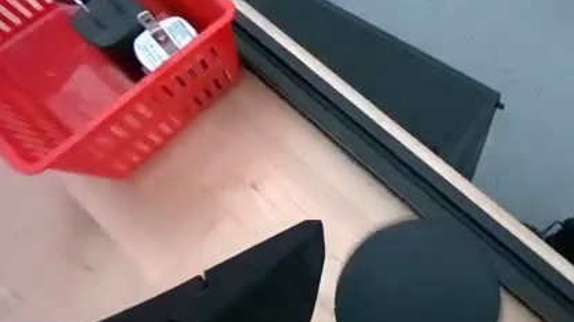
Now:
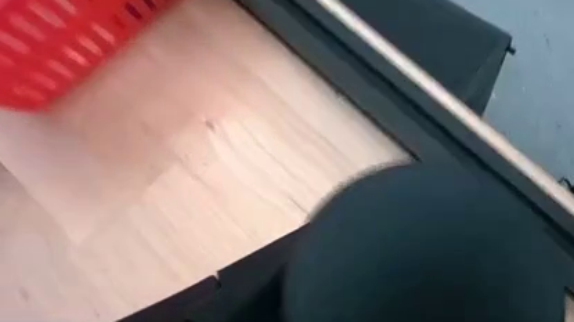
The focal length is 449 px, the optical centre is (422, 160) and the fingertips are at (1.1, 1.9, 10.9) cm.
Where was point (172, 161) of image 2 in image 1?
[224, 214]
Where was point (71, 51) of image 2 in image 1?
[154, 133]
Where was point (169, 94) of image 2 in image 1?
[221, 162]
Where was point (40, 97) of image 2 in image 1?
[127, 167]
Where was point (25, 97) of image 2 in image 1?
[117, 168]
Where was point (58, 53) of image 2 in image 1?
[146, 135]
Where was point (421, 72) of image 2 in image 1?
[416, 146]
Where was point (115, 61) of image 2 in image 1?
[180, 136]
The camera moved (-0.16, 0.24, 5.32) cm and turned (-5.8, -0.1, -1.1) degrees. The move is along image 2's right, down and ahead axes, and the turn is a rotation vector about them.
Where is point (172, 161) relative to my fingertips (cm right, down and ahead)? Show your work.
Same point in image 1: (224, 214)
Lens distortion: small
With the camera's turn undone = (224, 214) rotated by (5.8, 0.1, 1.1) degrees = (226, 165)
Parallax in x = 226 - 172 = 54 px
Pixels from centre = 226 - 422 = -196 px
Depth = (focal length · move right - pixels from centre · move ahead) / parallax = (449 · (-0.16) - (-196) · 5.32) / 54 = (-71.84 - (-1042.72)) / 54 = 970.88 / 54 = 18.0 cm
Right of the camera = (x - centre x) · depth / focal length = (172 - 422) · 18.0 / 449 = -10.0 cm
Down from the camera = (y - centre y) · depth / focal length = (161 - 160) · 18.0 / 449 = 0.0 cm
From the fingertips = (right, down, depth) - fingertips = (-10.0, 0.0, 18.0) - (1.1, 1.9, 10.9) = (-11.1, -1.9, 7.1) cm
Between the fingers? no
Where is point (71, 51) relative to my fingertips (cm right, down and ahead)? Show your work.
Same point in image 1: (154, 133)
Lens distortion: small
With the camera's turn undone = (154, 133) rotated by (5.8, 0.1, 1.1) degrees = (153, 82)
Parallax in x = 153 - 71 = 82 px
Pixels from centre = 153 - 422 = -269 px
Depth = (focal length · move right - pixels from centre · move ahead) / parallax = (449 · (-0.16) - (-269) · 5.32) / 82 = (-71.84 - (-1431.08)) / 82 = 1359.24 / 82 = 16.6 cm
Right of the camera ≈ -13.2 cm
Down from the camera ≈ -4.1 cm
From the fingertips = (right, down, depth) - fingertips = (-13.2, -4.1, 16.6) - (1.1, 1.9, 10.9) = (-14.3, -6.0, 5.7) cm
Between the fingers? no
